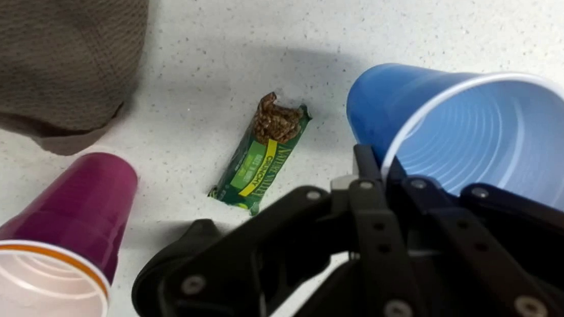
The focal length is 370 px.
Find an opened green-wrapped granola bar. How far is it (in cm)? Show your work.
Pixel: (260, 154)
Endpoints: (240, 141), (283, 165)
Size in pixels = sqrt((283 - 240)^2 + (165 - 141)^2) = 49 px
Physical size: about 4.3 cm
Depth = focal length * physical size / size in pixels = 370 * 4.3 / 49 = 32.5 cm
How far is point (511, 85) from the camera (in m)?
0.163
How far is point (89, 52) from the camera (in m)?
0.242
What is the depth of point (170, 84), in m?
0.306
